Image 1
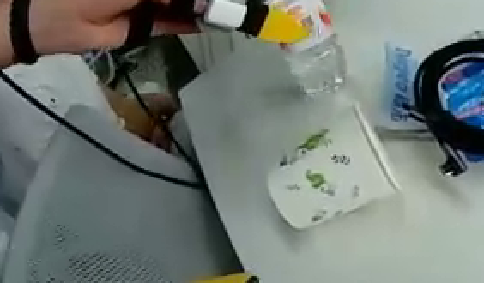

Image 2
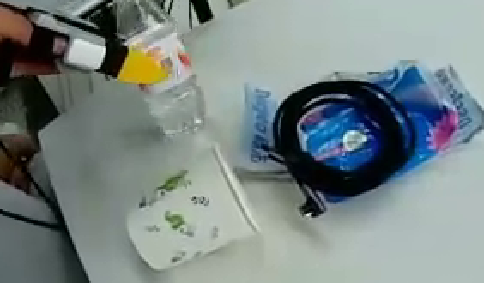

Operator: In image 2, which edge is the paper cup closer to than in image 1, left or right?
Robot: left
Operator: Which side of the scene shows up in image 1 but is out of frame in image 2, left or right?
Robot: left
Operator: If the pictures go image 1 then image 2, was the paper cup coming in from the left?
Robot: no
